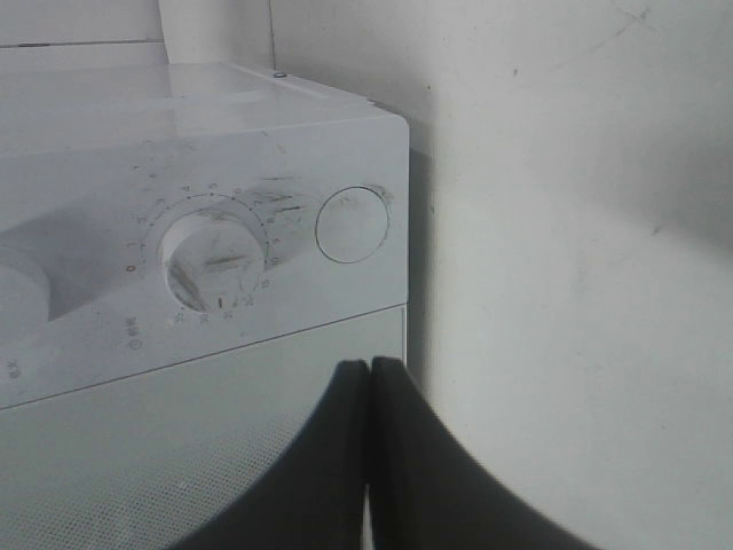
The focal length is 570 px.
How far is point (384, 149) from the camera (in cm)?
24.8
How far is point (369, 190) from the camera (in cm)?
25.1
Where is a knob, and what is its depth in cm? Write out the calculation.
Pixel: (212, 258)
Edges: (201, 210), (225, 308)
Apparent size = sqrt((225 - 201)^2 + (308 - 210)^2) = 101 px
True size ≈ 3.9 cm
Distance = focal length * true size / apparent size = 570 * 3.9 / 101 = 22.0 cm
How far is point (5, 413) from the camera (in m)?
0.217
